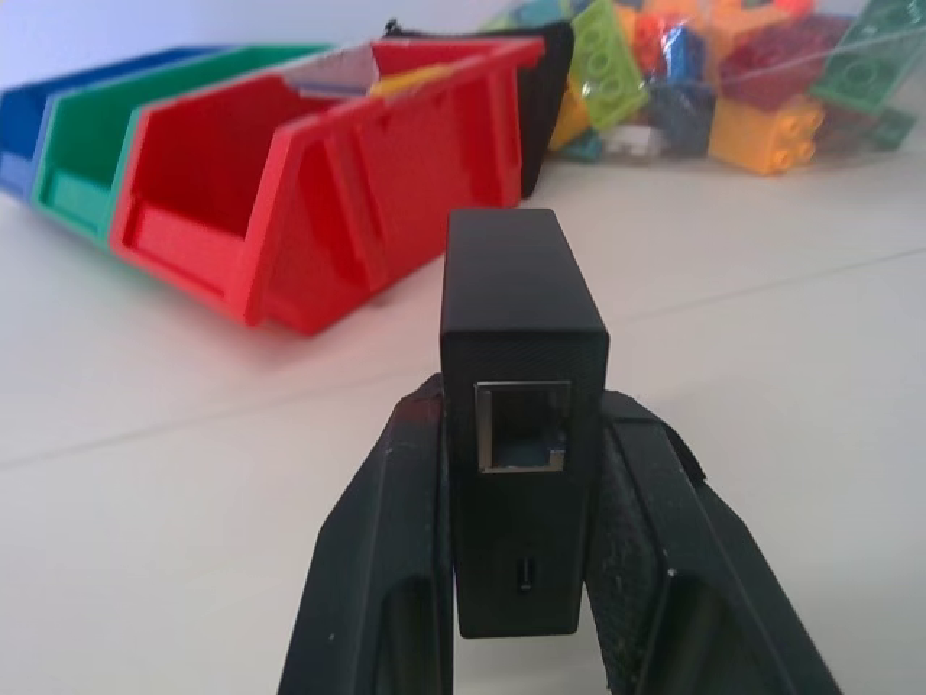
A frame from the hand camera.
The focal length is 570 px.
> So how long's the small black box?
7.1 centimetres
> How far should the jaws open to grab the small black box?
1.9 centimetres
